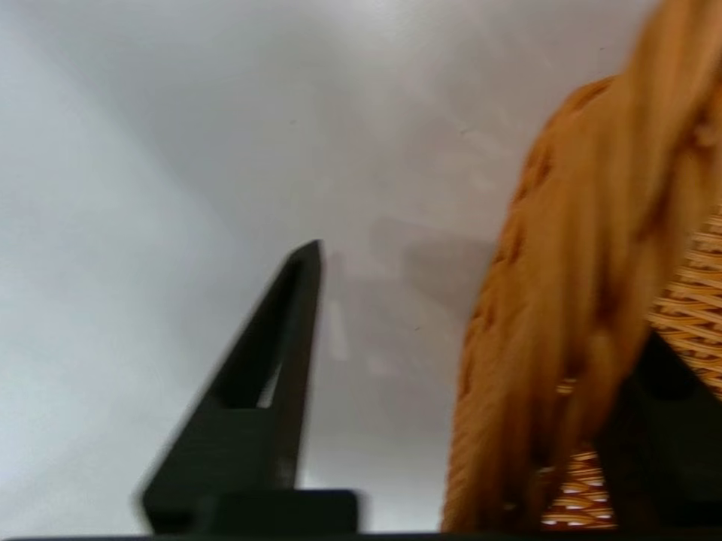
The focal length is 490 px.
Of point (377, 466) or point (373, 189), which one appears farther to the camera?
point (377, 466)

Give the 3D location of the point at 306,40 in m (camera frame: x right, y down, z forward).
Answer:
(-0.013, -0.058, 0.125)

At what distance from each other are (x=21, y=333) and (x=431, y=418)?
137 mm

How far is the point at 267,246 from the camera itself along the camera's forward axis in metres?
0.15

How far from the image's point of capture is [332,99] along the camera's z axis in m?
0.13

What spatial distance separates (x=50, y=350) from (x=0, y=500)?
68mm

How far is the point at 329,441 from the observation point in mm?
184

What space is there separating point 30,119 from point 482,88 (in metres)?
0.12

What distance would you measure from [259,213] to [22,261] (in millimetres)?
66

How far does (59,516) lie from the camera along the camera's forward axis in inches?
7.29

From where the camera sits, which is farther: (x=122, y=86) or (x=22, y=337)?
(x=22, y=337)

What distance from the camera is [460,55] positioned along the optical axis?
0.13 metres

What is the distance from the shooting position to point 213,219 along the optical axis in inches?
5.61

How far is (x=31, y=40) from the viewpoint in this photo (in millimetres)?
120

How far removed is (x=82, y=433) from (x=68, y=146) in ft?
0.32

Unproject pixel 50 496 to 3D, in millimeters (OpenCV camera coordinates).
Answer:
(-110, 81, 181)

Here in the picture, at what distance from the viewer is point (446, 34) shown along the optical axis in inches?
5.00

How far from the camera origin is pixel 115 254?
144mm

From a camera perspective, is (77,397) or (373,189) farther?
(77,397)

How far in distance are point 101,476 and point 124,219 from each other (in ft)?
0.33

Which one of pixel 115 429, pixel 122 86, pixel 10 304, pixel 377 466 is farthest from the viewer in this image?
pixel 377 466

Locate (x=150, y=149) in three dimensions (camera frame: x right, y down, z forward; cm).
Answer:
(-5.5, -3.2, 13.3)

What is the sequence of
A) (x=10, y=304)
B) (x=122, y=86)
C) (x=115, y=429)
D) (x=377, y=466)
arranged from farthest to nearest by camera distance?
(x=377, y=466), (x=115, y=429), (x=10, y=304), (x=122, y=86)
